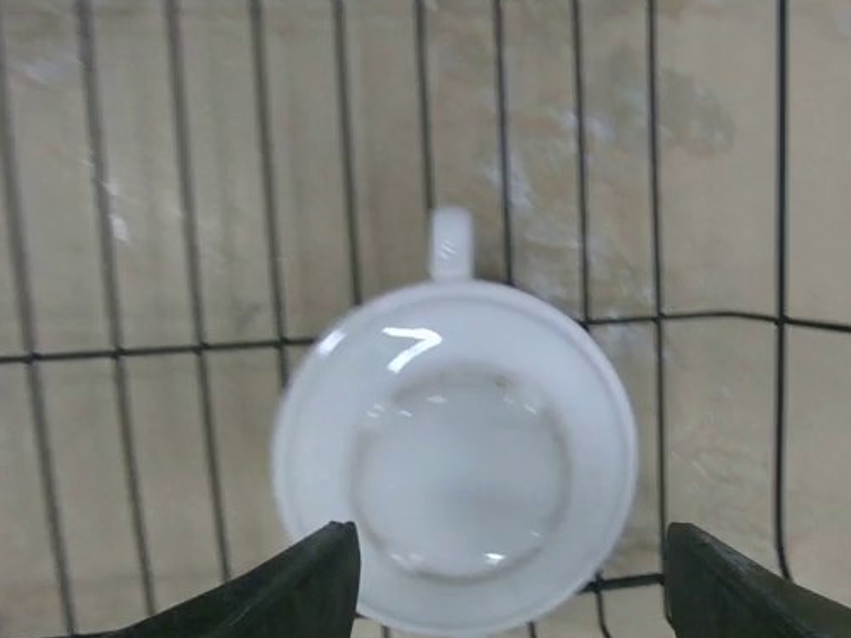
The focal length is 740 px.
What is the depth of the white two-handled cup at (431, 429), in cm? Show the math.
Actual size: about 10.3 cm
Edge pixels: (332, 327), (582, 584)
Size in the image = sqrt((582 - 332)^2 + (584 - 327)^2) = 359 px
Distance from the camera = focal length * actual size / size in the image = 740 * 10.3 / 359 = 21.2 cm
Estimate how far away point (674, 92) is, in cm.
27.7
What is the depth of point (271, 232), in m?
0.261
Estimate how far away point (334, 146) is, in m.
0.260
